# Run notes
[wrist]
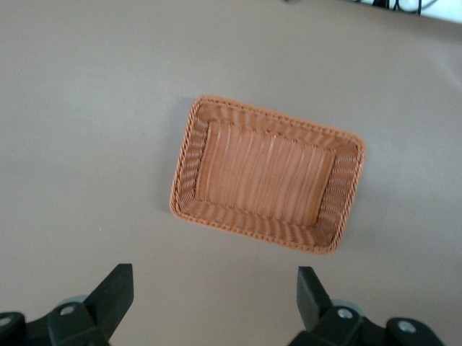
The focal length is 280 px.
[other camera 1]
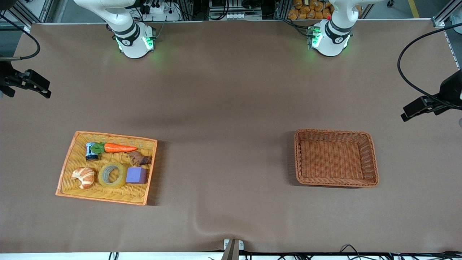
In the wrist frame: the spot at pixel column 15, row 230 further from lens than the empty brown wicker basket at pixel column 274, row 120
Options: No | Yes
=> Yes
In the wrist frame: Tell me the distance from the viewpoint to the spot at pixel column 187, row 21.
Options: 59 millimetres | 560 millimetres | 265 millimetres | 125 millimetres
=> 560 millimetres
